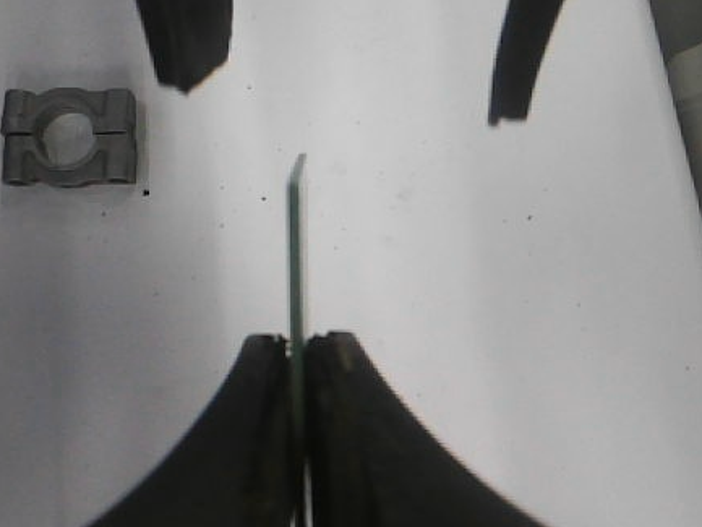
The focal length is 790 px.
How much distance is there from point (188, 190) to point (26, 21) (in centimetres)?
10.4

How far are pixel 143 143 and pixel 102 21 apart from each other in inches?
2.26

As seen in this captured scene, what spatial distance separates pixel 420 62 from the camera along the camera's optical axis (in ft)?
1.05

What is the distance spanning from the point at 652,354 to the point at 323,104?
0.512 ft

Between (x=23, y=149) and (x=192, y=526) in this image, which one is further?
(x=23, y=149)

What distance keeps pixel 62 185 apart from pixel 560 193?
195 mm

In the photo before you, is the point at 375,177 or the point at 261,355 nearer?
the point at 261,355

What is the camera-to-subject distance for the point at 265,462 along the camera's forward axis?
90mm

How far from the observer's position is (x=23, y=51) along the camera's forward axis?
323mm

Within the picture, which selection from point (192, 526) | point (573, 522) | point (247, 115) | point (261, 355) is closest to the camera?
point (192, 526)

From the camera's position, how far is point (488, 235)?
31.2 cm

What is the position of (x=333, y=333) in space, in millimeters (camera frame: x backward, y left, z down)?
(-126, 3, 11)

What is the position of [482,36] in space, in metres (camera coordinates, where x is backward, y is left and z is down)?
(-0.323, -0.053, -0.092)

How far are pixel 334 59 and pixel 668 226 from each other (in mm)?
144

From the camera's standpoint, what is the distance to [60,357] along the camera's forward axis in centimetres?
30.5

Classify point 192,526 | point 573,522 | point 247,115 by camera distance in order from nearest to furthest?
1. point 192,526
2. point 573,522
3. point 247,115

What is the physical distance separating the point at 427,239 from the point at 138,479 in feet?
0.47

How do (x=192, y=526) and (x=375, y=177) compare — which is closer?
(x=192, y=526)

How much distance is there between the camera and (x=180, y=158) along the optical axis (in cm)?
31.6

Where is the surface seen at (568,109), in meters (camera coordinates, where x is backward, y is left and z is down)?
(-0.318, -0.086, -0.061)

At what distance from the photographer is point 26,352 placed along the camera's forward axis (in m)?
0.30

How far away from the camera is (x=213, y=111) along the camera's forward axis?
1.047 feet

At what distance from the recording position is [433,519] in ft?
0.24
